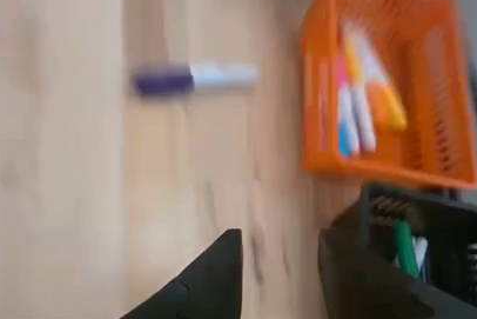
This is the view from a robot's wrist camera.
Prompt: Ignoring the half of the frame that the orange bin at (404, 13) is in, which half remains to look at, left or right?
Response: left

Prompt: A crop window starts centred on the image; to move it farther from the orange bin at (404, 13), should it slide right or left?
Response: left

